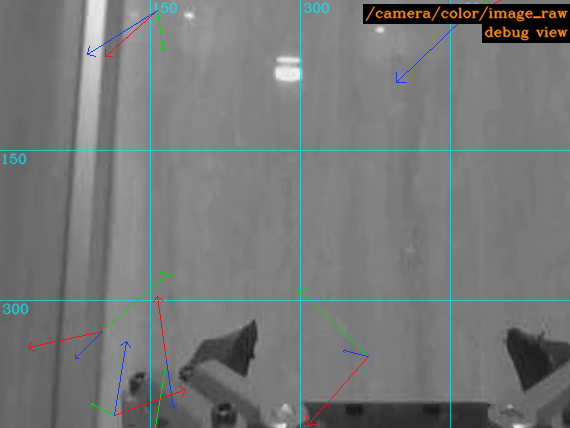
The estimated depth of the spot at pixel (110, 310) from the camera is 556 millimetres.
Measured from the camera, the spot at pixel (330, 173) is 591 millimetres away.
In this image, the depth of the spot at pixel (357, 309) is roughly 560 millimetres.
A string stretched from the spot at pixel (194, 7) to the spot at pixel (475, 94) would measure 345 millimetres.
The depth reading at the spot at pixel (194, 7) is 628 millimetres.
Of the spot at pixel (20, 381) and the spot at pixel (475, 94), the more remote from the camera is the spot at pixel (475, 94).
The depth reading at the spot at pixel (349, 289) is 565 millimetres.
